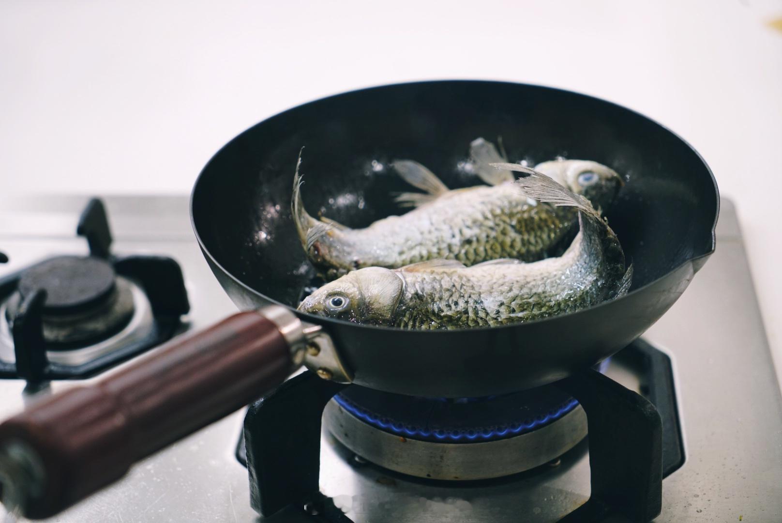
Question: What's the range from the camera to the burner cap at 69,283 (inches)?
Answer: 31.5 inches.

Question: Where along the depth axis is the fish at 488,278, counting from the camera (inches)?
Answer: 26.3 inches.

Question: how far between the spot at pixel 656,381 and the burner cap at 69,283
Use inches.
Answer: 15.4 inches.

Question: How far does the gas burner at 458,431 lie from the point of view of this shot (inches)?
Answer: 25.8 inches.

Question: What is the distance between the camera and the burner ring at 454,452 (inches)?
Answer: 26.0 inches.

Question: Depth to the spot at pixel 730,322, please. Use inches.
Answer: 31.2 inches.

